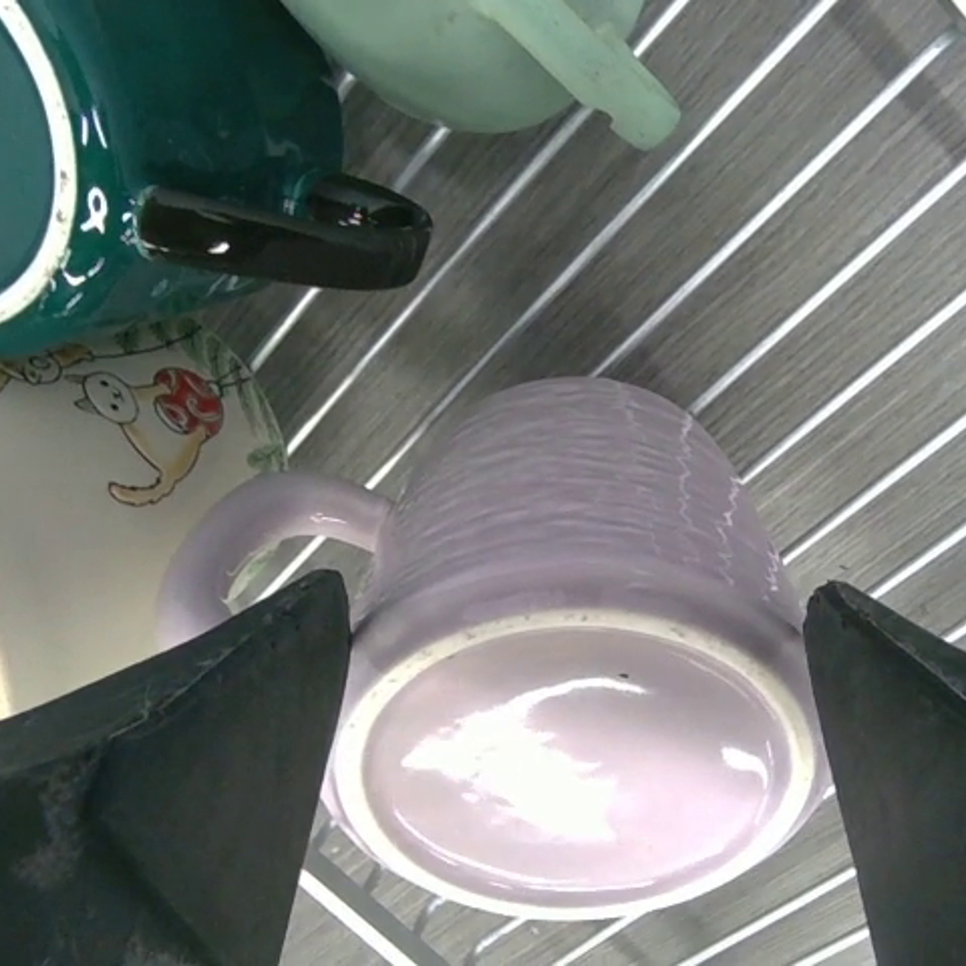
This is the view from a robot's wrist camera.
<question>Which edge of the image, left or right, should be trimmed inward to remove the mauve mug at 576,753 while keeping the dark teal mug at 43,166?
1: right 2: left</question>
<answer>1</answer>
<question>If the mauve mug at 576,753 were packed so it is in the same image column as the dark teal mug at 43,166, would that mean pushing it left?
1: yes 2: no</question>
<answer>1</answer>
